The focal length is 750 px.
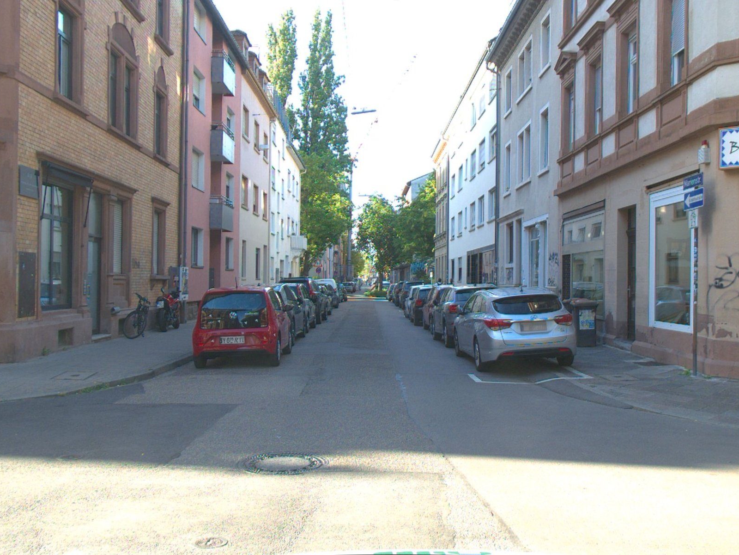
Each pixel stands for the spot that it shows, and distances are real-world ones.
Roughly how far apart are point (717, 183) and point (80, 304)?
12879mm

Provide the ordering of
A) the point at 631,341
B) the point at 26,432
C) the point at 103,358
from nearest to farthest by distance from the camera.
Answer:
the point at 26,432, the point at 103,358, the point at 631,341

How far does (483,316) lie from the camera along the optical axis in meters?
13.9

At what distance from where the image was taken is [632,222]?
16989 millimetres

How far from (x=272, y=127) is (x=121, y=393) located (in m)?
37.3

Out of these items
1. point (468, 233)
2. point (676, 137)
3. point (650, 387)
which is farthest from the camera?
point (468, 233)

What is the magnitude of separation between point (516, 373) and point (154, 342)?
921 centimetres

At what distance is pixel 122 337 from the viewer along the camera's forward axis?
18759 millimetres

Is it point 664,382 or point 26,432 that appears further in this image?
point 664,382

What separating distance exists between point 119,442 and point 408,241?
6088cm

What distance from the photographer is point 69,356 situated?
14.6 meters

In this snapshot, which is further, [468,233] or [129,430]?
[468,233]

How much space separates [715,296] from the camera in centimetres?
1223

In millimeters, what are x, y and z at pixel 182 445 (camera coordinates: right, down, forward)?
(-1749, 1497, 7049)

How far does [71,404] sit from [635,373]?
28.9 ft

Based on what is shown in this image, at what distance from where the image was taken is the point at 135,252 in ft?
66.0

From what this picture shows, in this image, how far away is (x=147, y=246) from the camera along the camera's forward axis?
21163 mm

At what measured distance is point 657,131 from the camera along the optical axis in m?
14.6

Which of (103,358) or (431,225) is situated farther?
(431,225)

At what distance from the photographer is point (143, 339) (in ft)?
61.4

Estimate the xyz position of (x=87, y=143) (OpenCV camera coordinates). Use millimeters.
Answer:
(-6150, -2799, 16497)

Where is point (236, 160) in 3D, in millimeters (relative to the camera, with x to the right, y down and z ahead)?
(-6142, -5167, 34773)

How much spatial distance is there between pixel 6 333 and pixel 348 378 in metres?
5.91
